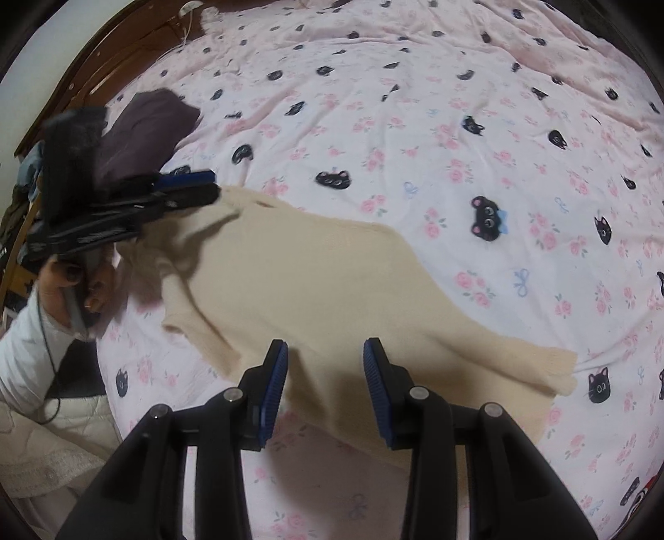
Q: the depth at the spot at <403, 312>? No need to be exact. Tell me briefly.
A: Somewhere near 14cm.
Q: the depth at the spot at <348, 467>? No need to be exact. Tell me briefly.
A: Somewhere near 12cm.
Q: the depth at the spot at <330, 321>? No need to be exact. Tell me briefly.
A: Somewhere near 15cm.
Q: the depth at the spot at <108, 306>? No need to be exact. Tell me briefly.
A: Somewhere near 22cm.
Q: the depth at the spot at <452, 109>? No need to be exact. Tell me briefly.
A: Somewhere near 21cm.
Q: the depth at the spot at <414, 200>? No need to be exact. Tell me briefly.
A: Somewhere near 18cm.
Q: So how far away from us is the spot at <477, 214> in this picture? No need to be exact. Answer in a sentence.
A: The depth is 16cm.
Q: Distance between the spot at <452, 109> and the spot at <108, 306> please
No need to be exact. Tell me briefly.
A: Somewhere around 46cm.
